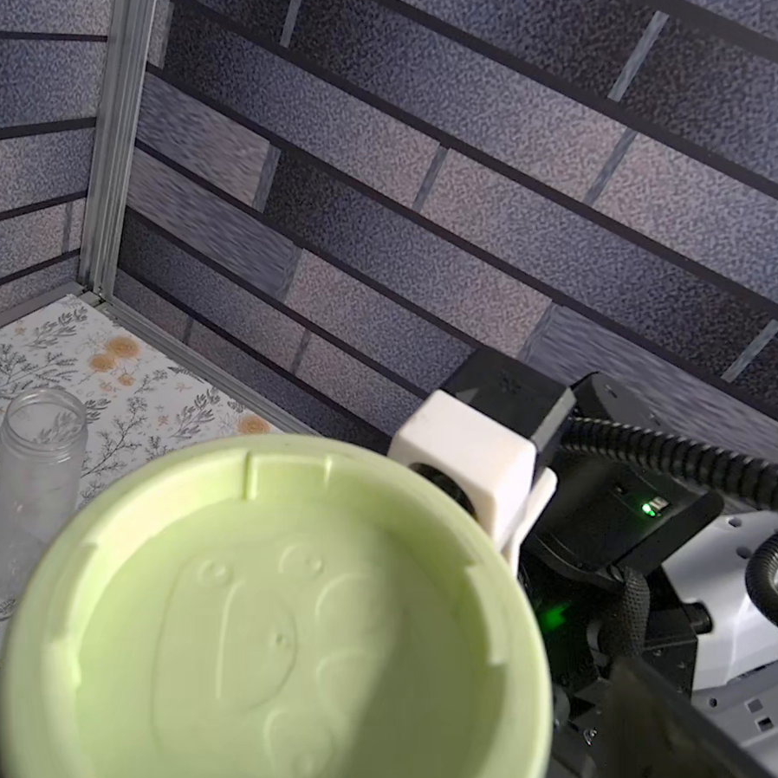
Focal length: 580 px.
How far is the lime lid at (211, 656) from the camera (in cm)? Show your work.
Real span ≈ 7.2 cm
Edge pixels: (1, 656), (545, 656)
Span in pixels = 545 − 1 = 544 px
Depth = focal length × real span ÷ span in pixels = 580 × 7.2 ÷ 544 = 7.7 cm
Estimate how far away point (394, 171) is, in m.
0.637
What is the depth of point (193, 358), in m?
0.826
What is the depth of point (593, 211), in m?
0.572
